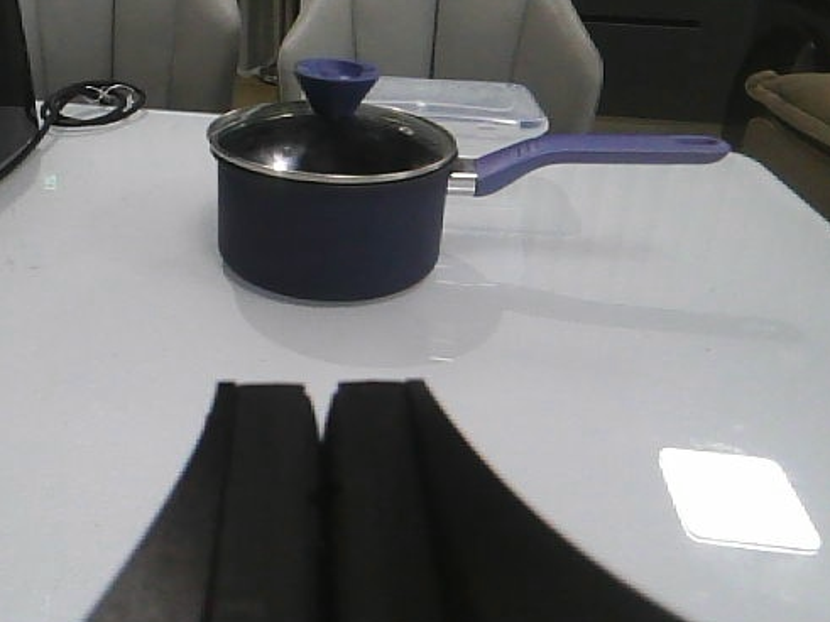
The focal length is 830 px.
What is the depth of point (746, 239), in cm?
67.0
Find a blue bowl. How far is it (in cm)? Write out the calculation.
Position in the image: (335, 85)
Edge pixels: (303, 88), (369, 88)
Apparent span = 369 - 303 = 66 px
Actual span ≈ 4.5 cm
Depth = focal length × actual span / apparent span = 830 × 4.5 / 66 = 56.6 cm
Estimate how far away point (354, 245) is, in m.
0.530
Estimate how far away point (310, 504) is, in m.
0.089
